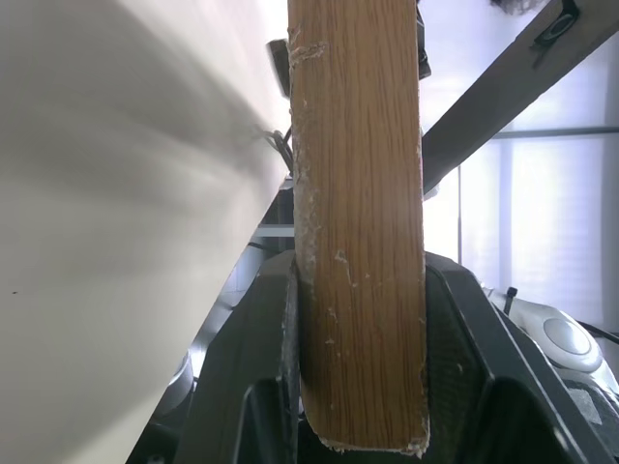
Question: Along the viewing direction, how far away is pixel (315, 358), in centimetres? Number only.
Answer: 7.5

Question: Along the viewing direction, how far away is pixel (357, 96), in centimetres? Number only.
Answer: 7.6

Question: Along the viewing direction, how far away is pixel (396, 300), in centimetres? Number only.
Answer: 7.3

